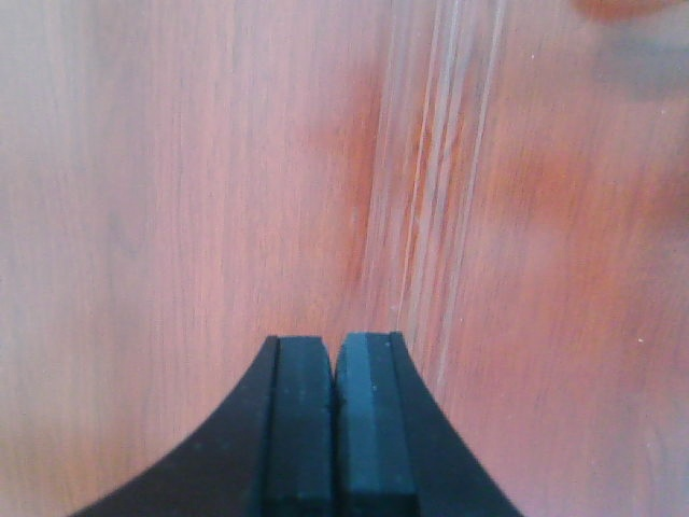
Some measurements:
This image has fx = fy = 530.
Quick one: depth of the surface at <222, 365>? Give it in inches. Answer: Roughly 13.2 inches.
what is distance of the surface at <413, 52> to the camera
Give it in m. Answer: Roughly 0.247 meters.
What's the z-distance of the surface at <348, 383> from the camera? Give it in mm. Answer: Roughly 87 millimeters.
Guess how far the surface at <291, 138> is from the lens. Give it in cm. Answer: Roughly 28.8 centimeters.
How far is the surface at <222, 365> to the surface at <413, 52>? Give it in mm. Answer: Roughly 216 millimeters.
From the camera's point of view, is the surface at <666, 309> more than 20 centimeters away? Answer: Yes.
